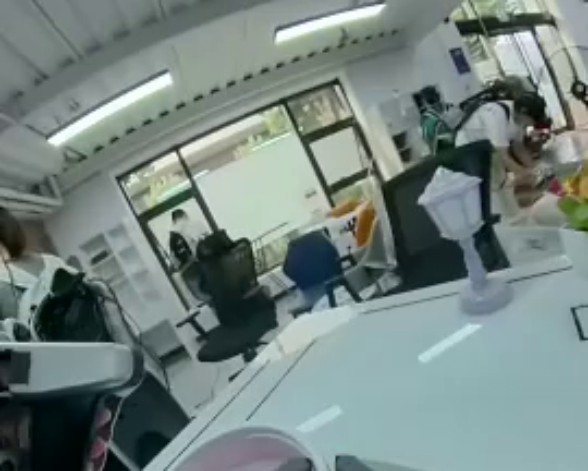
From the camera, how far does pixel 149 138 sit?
402.2cm

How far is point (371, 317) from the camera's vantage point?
1.806ft

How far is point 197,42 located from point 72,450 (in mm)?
3377

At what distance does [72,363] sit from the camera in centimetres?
16.3

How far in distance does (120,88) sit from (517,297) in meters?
3.558

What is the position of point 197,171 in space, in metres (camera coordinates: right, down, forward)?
(-1.218, -0.828, 4.137)

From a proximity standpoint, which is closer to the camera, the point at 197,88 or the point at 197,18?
the point at 197,18

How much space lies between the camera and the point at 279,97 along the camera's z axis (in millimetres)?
4322

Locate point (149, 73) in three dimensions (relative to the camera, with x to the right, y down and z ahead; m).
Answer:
(-1.363, -1.571, 2.949)

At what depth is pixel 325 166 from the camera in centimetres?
428.6

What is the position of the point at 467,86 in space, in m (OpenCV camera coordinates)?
(2.536, -2.325, 4.505)

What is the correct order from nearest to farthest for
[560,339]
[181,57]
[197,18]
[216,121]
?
[560,339] → [197,18] → [181,57] → [216,121]

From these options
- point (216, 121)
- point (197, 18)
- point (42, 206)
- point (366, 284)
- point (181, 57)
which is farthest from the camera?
point (216, 121)

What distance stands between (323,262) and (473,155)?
1365 millimetres

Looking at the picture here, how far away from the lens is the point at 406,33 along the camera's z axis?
14.486ft

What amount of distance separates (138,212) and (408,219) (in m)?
3.750

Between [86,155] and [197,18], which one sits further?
[86,155]

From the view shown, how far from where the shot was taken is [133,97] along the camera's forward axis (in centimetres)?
271.2

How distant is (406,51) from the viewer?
4453 millimetres

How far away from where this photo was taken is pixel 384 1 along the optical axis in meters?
2.974

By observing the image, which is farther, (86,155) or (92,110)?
(86,155)

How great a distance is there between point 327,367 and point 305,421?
0.116m

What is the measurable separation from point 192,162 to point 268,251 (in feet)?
4.903
